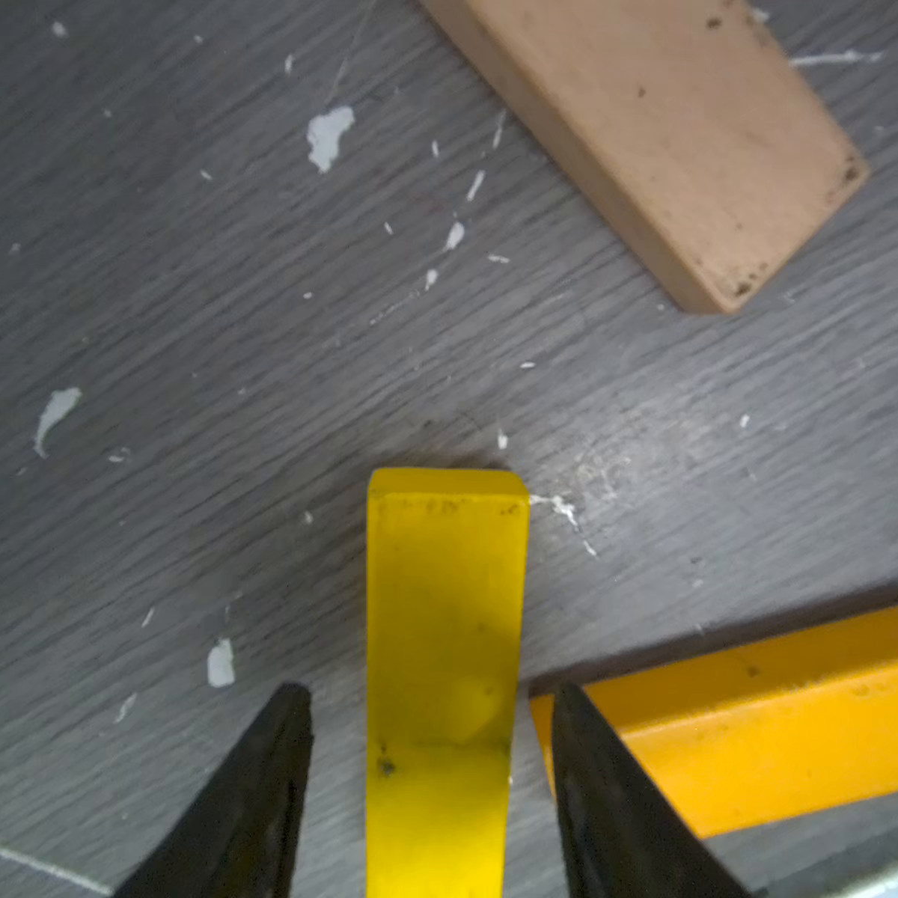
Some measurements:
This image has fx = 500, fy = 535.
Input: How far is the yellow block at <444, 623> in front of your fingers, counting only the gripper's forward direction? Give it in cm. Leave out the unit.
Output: 0.6
